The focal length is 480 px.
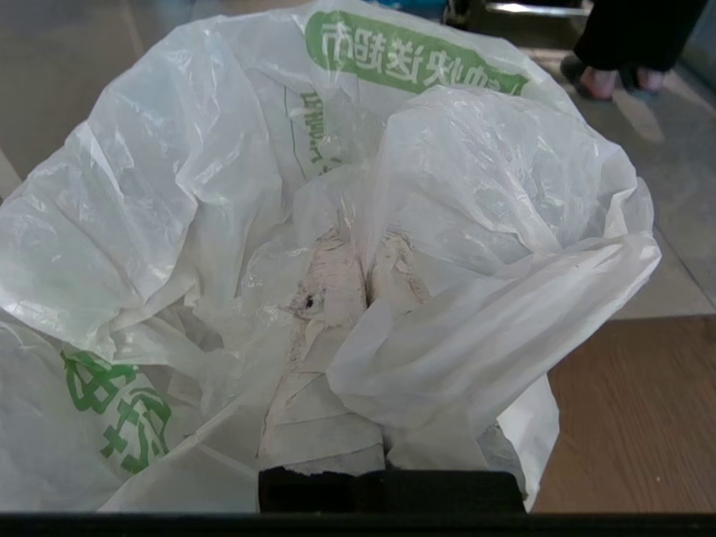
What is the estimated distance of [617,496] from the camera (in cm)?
74.3

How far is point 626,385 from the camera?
0.86m

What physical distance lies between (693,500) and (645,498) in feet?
0.23

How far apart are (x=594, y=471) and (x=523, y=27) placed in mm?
1591

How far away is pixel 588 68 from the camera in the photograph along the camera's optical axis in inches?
57.79

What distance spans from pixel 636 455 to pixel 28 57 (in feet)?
3.56

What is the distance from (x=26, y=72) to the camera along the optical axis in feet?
2.09

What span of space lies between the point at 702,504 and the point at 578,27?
162.1cm

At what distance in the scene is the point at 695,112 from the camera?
4.774 ft

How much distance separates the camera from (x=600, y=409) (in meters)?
0.83

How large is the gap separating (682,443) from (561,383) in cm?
19.2

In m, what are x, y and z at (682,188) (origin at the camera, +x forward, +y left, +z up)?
(1.218, -0.774, 0.192)

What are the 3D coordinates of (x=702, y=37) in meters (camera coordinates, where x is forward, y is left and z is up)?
(1.563, -1.050, 0.708)

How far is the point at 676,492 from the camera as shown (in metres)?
0.75

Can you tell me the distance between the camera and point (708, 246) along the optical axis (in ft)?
3.58

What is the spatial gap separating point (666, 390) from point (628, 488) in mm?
203

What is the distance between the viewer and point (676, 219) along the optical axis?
1142 mm

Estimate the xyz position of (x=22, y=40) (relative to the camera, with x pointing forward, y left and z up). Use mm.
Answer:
(631, 467, 317)
